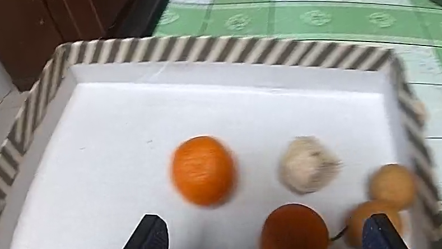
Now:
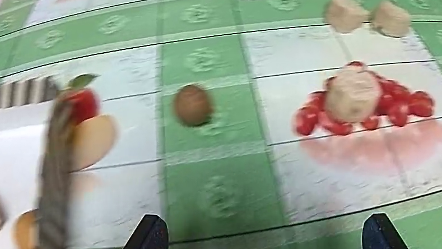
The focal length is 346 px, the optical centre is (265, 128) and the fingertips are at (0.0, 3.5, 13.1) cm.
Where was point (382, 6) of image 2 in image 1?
out of view
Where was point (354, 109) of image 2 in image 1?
out of view
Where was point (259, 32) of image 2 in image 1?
out of view
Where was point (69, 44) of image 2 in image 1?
[342, 26]
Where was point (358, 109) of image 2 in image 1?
out of view
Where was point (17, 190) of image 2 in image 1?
[346, 147]
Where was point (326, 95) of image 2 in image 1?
out of view
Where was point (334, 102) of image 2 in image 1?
out of view
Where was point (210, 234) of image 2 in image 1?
out of view
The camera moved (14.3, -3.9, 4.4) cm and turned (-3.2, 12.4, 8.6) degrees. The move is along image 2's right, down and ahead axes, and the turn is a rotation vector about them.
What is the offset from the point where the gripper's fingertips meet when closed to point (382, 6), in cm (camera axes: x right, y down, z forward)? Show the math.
In image 1: out of view, so can't triangulate
Depth by eye ≈ 23.5 cm
Right of the camera ≈ 8.7 cm
Down from the camera ≈ -9.1 cm
From the fingertips = (right, down, depth) - fingertips = (8.7, -9.1, 23.5) - (0.0, 3.5, 13.1) = (8.7, -12.6, 10.4) cm
Would the fingertips close on that exact spot? no
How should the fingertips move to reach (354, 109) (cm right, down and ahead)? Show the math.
In image 1: out of view, so can't triangulate
Depth by eye ≈ 18.5 cm
Right of the camera ≈ 4.9 cm
Down from the camera ≈ -1.1 cm
From the fingertips = (right, down, depth) - fingertips = (4.9, -1.1, 18.5) - (0.0, 3.5, 13.1) = (4.9, -4.6, 5.4) cm
Would the fingertips close on that exact spot? no
